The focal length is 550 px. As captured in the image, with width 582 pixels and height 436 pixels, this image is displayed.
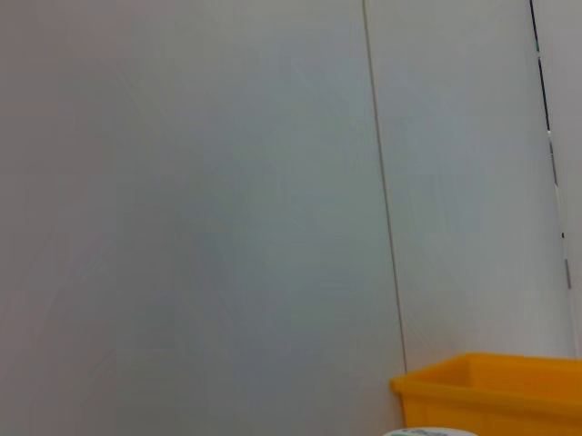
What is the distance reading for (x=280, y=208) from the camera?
0.467 meters

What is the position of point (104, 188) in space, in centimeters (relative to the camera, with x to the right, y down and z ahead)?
(-11.9, -2.1, 36.8)

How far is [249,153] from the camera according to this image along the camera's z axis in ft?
1.481

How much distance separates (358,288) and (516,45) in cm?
48.3

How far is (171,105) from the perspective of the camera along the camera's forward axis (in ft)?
1.337

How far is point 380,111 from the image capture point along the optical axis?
1.875 feet

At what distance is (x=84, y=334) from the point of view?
349 millimetres

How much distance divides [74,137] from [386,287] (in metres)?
0.325

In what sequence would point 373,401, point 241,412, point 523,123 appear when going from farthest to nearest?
point 523,123, point 373,401, point 241,412

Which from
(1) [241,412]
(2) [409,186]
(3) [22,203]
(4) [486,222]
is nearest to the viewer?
(3) [22,203]

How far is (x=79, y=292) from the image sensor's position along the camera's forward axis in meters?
0.350

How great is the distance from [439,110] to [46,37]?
17.31 inches

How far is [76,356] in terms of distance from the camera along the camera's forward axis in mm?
345

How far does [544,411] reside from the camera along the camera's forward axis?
423 mm

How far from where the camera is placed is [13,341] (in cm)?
32.3

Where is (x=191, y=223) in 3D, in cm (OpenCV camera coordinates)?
(-6.9, 0.3, 40.8)

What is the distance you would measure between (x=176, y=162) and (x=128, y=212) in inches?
2.12

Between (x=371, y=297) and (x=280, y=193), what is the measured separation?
144 mm

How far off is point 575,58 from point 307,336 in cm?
60.1

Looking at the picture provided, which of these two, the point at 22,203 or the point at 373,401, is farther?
the point at 373,401

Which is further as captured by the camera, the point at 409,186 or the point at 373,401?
the point at 409,186

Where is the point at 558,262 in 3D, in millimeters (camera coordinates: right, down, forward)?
(393, 61, 804)

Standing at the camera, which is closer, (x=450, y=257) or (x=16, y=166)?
(x=16, y=166)
